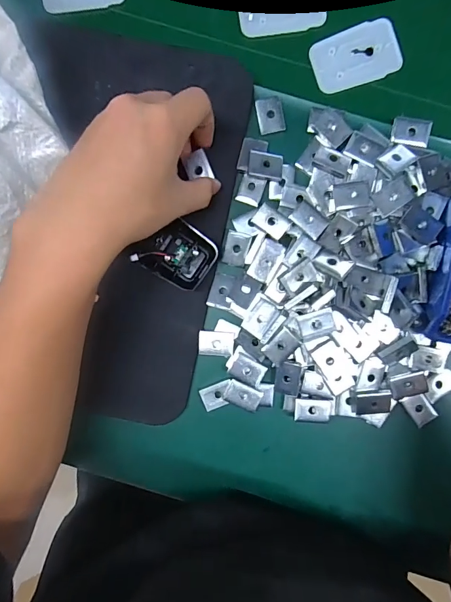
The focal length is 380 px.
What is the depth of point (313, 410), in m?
0.31
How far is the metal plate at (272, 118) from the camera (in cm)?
30.3
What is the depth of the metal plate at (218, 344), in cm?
31.1
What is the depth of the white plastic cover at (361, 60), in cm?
31.0
